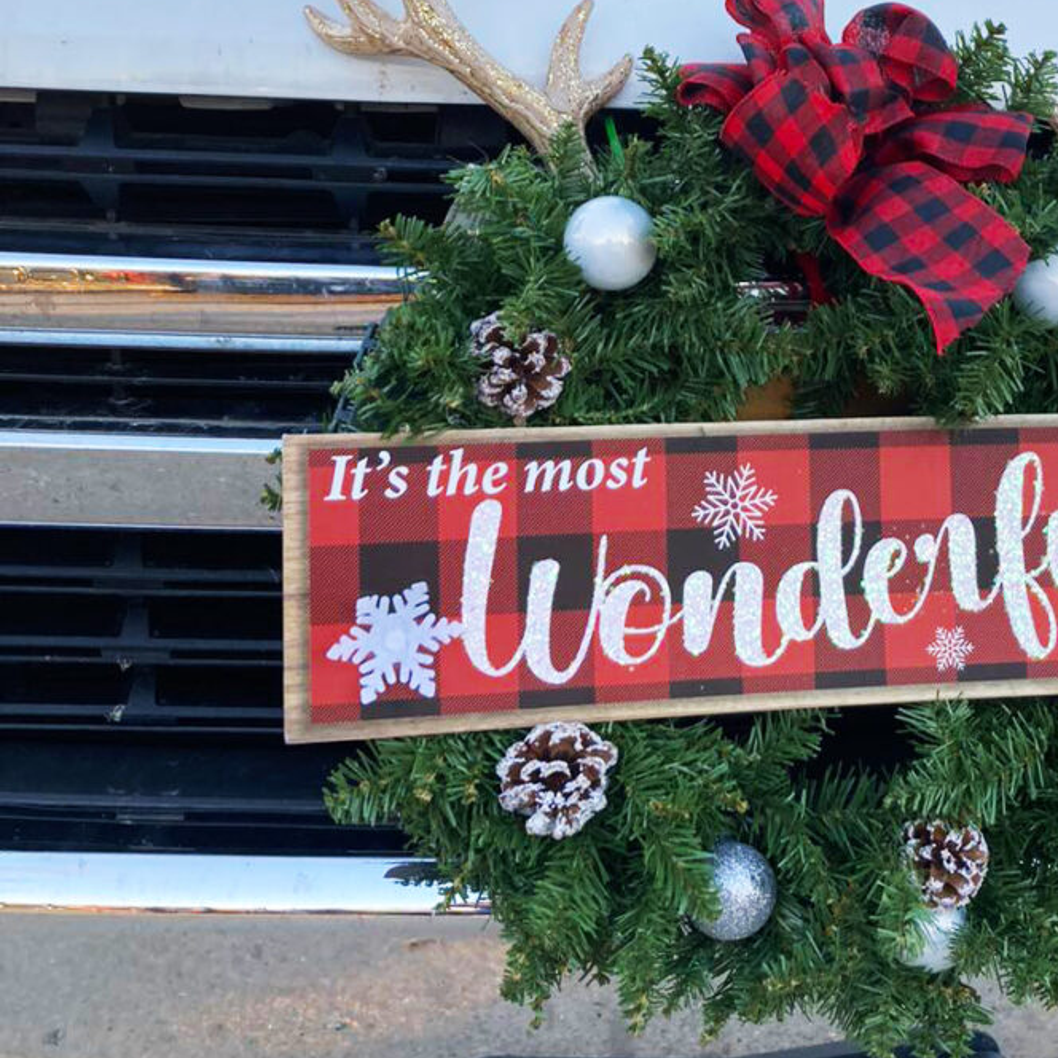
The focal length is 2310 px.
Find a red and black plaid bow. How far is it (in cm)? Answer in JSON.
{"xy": [873, 144], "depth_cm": 130.7}
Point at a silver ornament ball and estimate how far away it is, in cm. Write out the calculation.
Position in the image: (740, 893)
Endpoints: (733, 940), (741, 842)
Size in the image = sqrt((741 - 733)^2 + (940 - 842)^2) = 98 px
Real size ≈ 5.6 cm
Distance from the camera = focal length * real size / size in the image = 2310 * 5.6 / 98 = 132.0 cm
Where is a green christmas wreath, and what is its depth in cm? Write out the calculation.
Position in the image: (818, 775)
Endpoints: (671, 66), (875, 1052)
Size in the image = sqrt((875 - 671)^2 + (1052 - 66)^2) = 1007 px
Real size ≈ 56.5 cm
Distance from the camera = focal length * real size / size in the image = 2310 * 56.5 / 1007 = 129.6 cm
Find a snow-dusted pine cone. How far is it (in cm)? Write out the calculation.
Position in the image: (556, 778)
Endpoints: (525, 813), (598, 733)
Size in the image = sqrt((598 - 525)^2 + (813 - 733)^2) = 108 px
Real size ≈ 5.9 cm
Distance from the camera = focal length * real size / size in the image = 2310 * 5.9 / 108 = 126.2 cm
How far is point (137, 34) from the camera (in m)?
1.353
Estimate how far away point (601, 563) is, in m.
1.282
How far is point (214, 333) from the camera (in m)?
1.383
